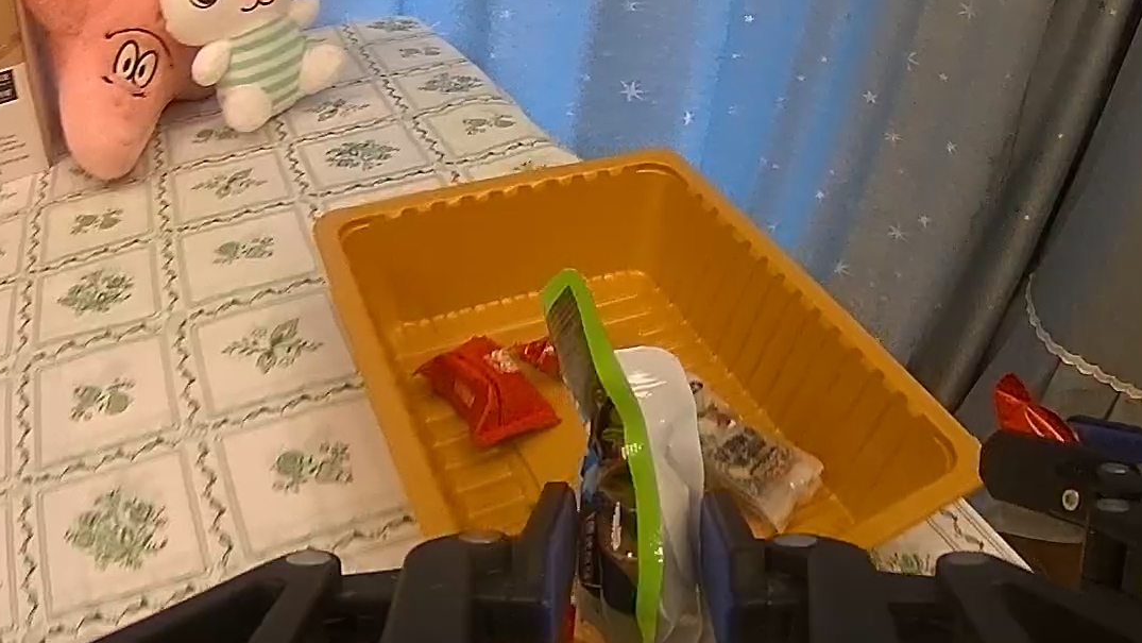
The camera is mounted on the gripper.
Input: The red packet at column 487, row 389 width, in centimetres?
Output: 5.4 centimetres
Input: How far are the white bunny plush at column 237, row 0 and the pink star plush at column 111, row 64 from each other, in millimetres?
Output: 113 millimetres
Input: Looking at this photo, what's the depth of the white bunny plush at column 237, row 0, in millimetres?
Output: 494 millimetres
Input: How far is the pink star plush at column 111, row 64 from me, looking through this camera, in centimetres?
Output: 47.9 centimetres
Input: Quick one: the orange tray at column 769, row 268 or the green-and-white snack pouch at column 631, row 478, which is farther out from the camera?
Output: the orange tray
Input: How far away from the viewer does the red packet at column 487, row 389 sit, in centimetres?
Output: 35.5 centimetres
